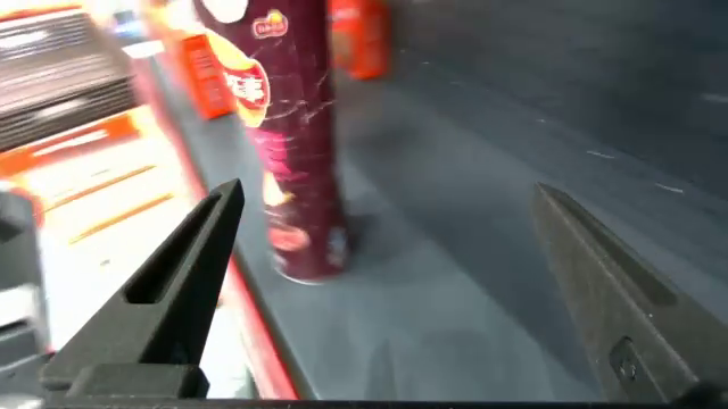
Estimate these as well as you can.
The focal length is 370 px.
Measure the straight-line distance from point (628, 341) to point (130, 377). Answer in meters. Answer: approx 0.095 m
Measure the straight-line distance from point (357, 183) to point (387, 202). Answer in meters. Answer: approx 0.038 m
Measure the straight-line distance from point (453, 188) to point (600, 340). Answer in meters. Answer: approx 0.273 m
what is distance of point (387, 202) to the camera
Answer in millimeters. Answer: I'd say 343 mm.
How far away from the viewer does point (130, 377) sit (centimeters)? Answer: About 6.0 cm.
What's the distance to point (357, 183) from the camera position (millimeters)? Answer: Around 361 mm.
